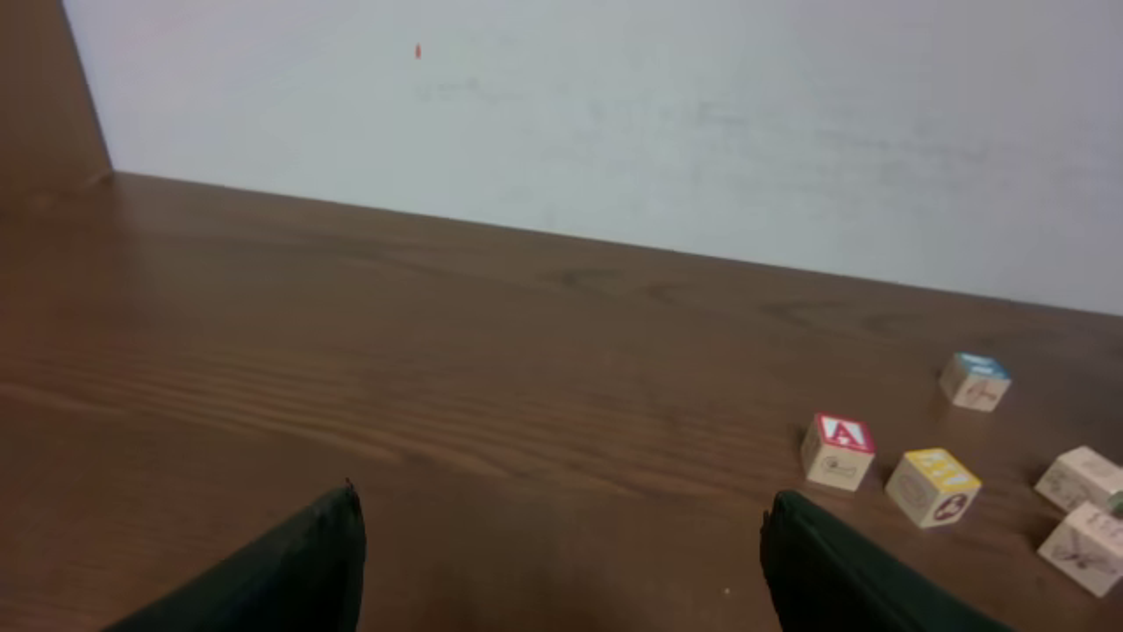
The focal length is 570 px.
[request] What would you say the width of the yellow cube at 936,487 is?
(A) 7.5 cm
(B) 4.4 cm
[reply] (B) 4.4 cm
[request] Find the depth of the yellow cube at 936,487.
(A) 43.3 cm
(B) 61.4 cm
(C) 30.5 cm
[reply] (C) 30.5 cm
